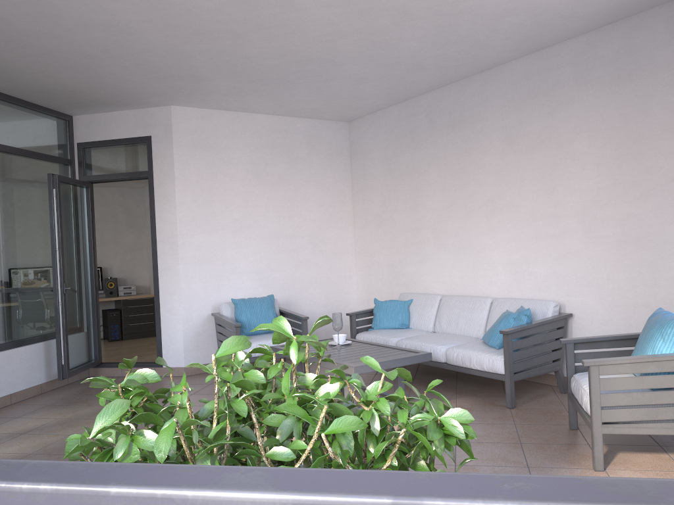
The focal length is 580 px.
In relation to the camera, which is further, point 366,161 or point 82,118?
point 366,161

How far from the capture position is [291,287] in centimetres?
696

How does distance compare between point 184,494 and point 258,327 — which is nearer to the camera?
point 184,494

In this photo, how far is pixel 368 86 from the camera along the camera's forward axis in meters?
5.87

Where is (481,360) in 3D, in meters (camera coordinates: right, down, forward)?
(1.15, 0.86, 4.64)

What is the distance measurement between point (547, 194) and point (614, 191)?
2.00ft

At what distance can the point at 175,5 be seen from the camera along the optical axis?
12.4 ft

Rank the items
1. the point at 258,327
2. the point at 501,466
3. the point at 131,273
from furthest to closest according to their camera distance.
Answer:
the point at 131,273, the point at 501,466, the point at 258,327

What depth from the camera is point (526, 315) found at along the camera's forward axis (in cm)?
463

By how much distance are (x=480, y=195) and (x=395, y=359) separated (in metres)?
2.24

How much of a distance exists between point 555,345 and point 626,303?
631 millimetres

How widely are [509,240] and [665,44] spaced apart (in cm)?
199

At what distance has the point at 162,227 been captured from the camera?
6.27 meters

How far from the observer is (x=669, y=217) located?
418cm

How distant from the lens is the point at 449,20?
13.9ft

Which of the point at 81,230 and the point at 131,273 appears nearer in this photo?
the point at 81,230

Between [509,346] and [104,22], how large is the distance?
3.71 metres

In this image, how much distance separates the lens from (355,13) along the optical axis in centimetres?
404

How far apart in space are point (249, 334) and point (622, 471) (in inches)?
152

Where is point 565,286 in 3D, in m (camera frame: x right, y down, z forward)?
(1.92, 0.29, 4.91)

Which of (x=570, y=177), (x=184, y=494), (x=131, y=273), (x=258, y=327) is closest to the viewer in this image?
(x=184, y=494)

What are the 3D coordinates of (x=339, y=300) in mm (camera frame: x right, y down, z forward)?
(37, 608, 7334)

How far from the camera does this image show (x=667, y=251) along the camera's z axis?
4.19m
